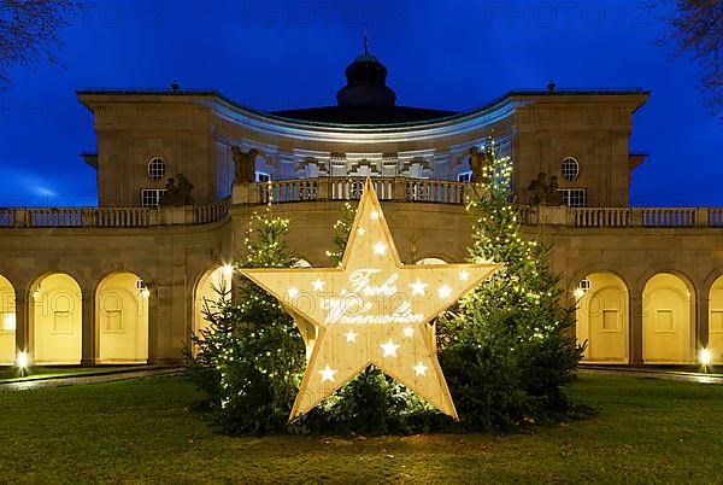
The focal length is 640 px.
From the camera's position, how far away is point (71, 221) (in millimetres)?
33219

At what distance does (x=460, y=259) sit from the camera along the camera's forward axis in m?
27.2

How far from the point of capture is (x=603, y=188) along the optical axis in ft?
124

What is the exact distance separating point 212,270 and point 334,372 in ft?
70.1

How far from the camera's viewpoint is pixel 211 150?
37.6 meters

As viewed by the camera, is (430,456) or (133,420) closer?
(430,456)

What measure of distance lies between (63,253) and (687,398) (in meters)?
29.2

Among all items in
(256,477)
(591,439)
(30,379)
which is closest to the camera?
(256,477)

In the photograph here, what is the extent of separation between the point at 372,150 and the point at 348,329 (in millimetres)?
30975

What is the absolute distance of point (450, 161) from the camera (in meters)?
41.4

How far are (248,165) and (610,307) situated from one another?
851 inches

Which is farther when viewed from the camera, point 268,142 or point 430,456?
point 268,142

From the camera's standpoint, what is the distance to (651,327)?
35344mm

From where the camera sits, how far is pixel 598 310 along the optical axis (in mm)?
35906

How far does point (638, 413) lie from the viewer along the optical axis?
642 inches

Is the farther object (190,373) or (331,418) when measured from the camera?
(190,373)

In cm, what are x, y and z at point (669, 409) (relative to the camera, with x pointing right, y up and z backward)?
(821, -445, -1694)

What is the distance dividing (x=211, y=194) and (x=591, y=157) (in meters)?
22.6

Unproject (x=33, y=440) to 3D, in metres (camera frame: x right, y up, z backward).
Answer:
(-6.88, -4.16, -13.32)

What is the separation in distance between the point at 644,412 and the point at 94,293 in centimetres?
2690

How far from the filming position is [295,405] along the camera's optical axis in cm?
1247

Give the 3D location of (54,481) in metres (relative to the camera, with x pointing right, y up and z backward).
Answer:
(-4.96, -3.87, -10.28)

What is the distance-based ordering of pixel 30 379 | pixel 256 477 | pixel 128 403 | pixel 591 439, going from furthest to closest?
1. pixel 30 379
2. pixel 128 403
3. pixel 591 439
4. pixel 256 477
